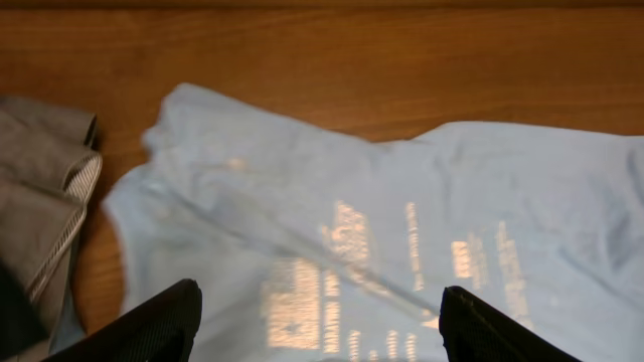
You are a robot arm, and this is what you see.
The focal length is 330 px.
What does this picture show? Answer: A rumpled light blue-grey cloth with pale orange print lies on a brown wooden surface, with darker fabric at the left and two black gripper fingers at the bottom edge.
Which lies at a shorter distance from the camera: the spot at pixel <264, 188> or the spot at pixel <84, 176>? Answer: spot at pixel <84, 176>
Need depth of the spot at pixel <429, 166> from the camera. Report lengths in centimetres. Just the number. Answer: 39.7
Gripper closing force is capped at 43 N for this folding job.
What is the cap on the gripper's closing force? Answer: 43 N
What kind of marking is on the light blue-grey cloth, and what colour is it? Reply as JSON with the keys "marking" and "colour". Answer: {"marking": "printed blocks and lines", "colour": "pale orange"}
Which sits in front relative to the camera, the spot at pixel <606, 212> or the point at <404, 231>? Answer: point at <404, 231>
